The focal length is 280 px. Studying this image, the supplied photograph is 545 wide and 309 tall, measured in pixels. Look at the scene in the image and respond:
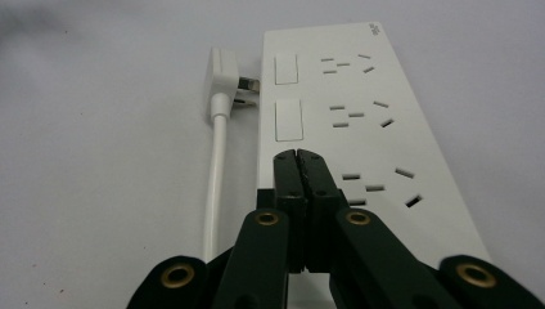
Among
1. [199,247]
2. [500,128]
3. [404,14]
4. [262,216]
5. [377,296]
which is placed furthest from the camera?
[404,14]

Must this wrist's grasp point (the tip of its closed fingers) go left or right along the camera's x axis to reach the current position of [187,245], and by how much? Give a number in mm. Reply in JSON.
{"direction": "left", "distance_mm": 50}

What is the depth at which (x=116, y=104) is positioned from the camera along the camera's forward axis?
207 mm

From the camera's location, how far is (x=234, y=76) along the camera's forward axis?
0.543 feet

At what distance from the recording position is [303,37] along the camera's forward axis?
19.5cm

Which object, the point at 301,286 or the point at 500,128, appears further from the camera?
the point at 500,128

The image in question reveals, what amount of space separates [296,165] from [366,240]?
3.8 cm

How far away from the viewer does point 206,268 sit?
5.7 centimetres

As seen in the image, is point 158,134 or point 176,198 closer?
point 176,198

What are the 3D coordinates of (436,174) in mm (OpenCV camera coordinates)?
(71, 9, 120)

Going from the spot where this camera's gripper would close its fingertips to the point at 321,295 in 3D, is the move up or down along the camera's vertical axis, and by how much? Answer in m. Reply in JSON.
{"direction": "down", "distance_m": 0.033}

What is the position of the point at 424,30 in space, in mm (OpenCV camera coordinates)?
(126, -102, 228)

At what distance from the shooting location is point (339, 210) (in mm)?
73

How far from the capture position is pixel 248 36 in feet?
0.813

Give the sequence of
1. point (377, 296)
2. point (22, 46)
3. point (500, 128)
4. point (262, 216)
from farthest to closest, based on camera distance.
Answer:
point (22, 46) > point (500, 128) > point (262, 216) > point (377, 296)

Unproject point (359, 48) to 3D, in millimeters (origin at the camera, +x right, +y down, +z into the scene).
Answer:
(56, -68, 180)

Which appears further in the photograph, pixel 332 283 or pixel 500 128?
pixel 500 128

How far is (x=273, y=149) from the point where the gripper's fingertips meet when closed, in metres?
0.027

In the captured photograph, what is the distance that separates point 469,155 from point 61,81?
30.4 centimetres

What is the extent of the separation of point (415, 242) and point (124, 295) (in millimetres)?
125

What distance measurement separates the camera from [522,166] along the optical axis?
0.145 meters

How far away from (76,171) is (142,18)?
0.194m

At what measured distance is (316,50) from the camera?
0.183 metres

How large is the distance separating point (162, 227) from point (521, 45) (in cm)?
27.4

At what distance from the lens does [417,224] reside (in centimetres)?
10.8

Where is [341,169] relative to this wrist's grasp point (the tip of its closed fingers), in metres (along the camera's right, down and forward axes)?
(0.022, 0.000, 0.014)

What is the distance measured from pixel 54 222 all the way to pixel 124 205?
0.125ft
